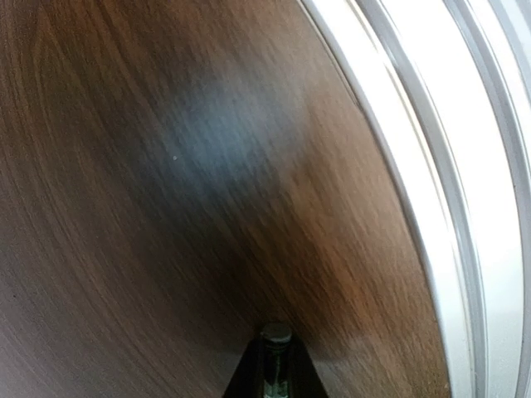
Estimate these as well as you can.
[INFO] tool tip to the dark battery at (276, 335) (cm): 1.3
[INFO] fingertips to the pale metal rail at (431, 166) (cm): 8.1
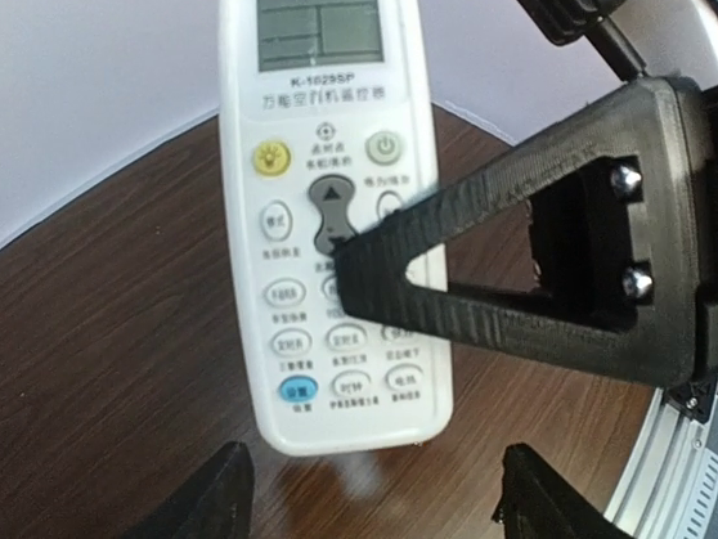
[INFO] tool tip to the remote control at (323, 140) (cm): 7.6
